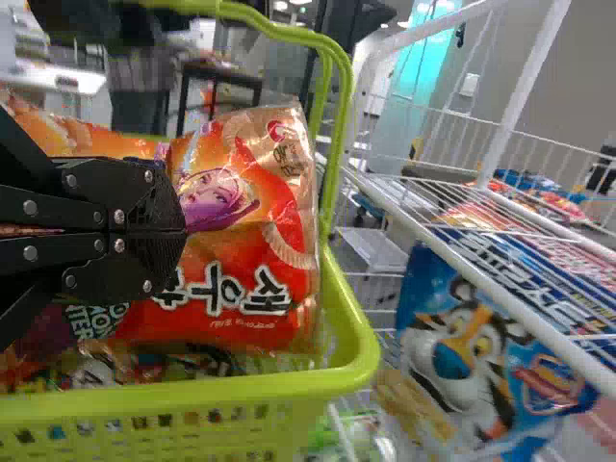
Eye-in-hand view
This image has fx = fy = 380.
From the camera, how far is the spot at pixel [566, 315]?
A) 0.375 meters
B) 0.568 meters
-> A
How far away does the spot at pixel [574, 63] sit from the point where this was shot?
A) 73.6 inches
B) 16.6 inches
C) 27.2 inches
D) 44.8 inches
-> A
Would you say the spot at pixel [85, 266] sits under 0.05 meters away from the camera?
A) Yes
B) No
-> B
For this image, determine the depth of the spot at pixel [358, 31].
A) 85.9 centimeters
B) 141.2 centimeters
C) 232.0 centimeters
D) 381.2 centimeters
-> C
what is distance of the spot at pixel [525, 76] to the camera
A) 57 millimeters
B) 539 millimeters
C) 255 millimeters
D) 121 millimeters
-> B
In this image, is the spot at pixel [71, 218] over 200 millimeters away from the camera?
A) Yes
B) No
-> B
